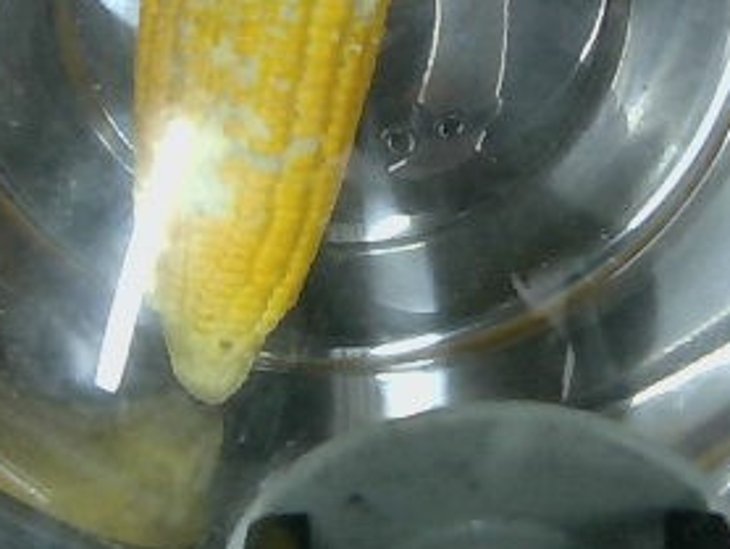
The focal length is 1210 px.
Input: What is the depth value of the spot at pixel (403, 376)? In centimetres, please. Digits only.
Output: 31.8
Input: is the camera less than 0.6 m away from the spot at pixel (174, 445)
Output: yes
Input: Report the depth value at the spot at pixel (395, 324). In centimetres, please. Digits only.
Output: 31.9
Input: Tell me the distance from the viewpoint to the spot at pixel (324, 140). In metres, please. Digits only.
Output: 0.246
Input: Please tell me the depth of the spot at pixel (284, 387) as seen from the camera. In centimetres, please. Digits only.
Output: 31.0
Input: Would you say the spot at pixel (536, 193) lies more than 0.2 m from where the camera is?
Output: yes
